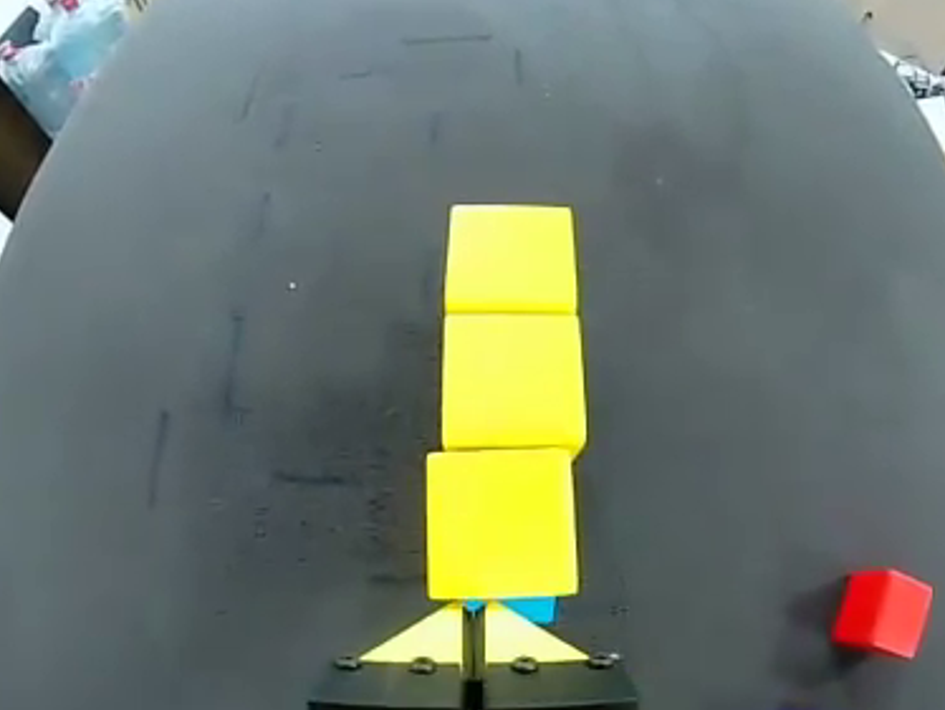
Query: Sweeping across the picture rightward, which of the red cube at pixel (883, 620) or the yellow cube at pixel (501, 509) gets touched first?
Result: the yellow cube
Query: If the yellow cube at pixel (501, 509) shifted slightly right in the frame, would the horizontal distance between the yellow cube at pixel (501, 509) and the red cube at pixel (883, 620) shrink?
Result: yes
